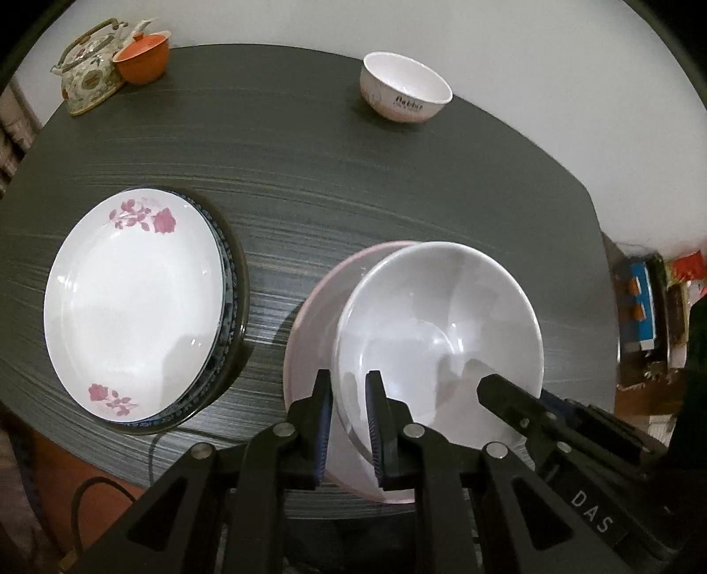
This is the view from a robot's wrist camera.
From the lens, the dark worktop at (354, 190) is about 9 in away.
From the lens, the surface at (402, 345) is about 6 in away.
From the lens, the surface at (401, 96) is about 8 in away.
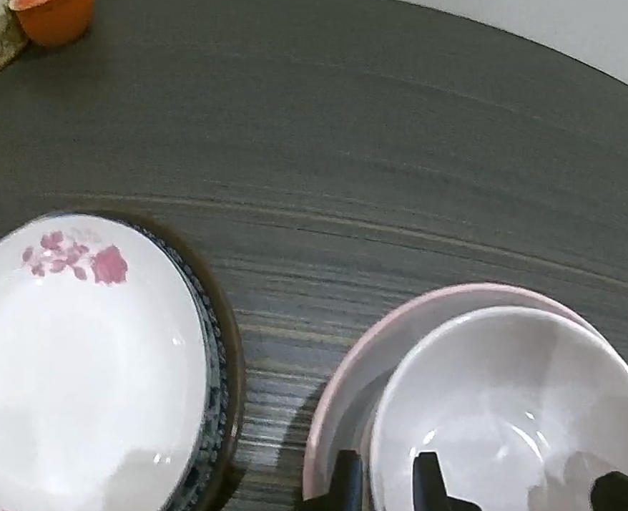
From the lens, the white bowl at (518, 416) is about 7 in away.
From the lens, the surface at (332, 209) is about 11 in away.
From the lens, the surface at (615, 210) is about 13 in away.
